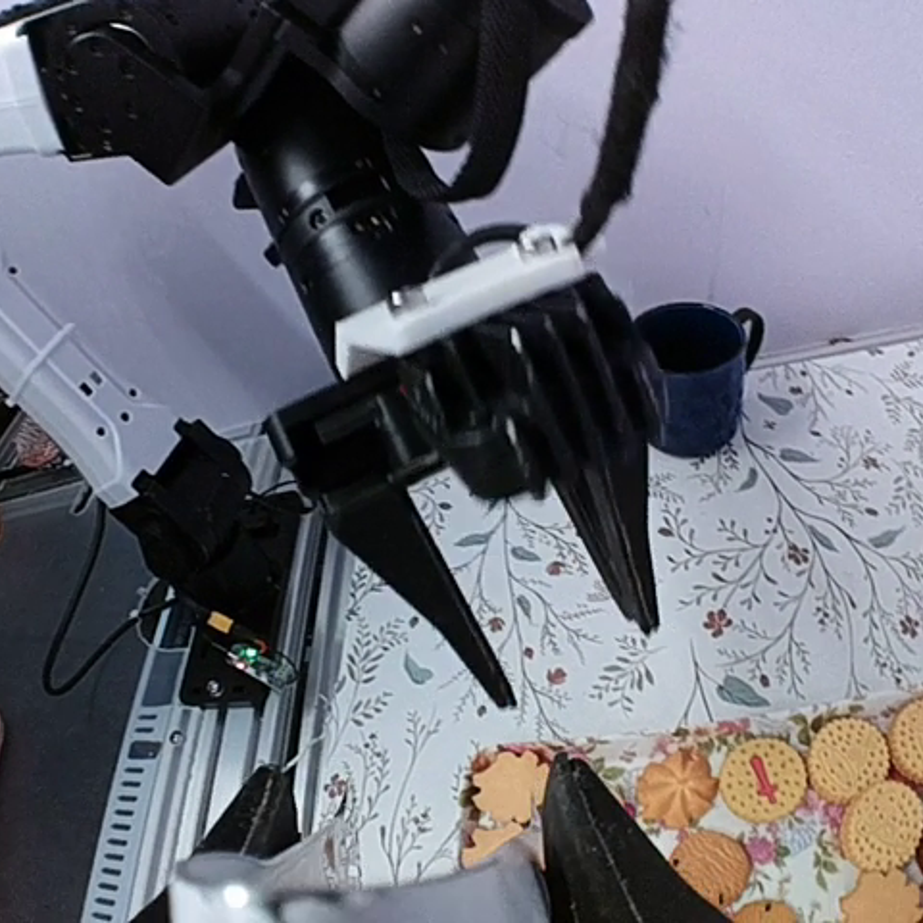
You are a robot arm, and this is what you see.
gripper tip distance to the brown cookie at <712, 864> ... 26.4 centimetres.
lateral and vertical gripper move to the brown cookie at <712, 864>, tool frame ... 14.6 centimetres to the right, 20.3 centimetres down.
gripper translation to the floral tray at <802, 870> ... 19.2 centimetres to the right, 20.0 centimetres down, 6.7 centimetres forward.
